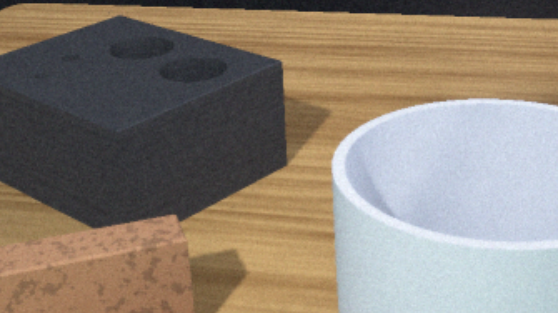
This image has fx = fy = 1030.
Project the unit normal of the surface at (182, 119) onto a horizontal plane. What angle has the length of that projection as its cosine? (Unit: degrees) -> 0 deg
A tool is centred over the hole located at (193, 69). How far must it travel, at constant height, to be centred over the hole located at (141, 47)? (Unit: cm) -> 4 cm
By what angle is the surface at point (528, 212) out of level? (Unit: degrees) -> 89 deg
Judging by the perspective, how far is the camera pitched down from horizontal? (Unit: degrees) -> 26 deg
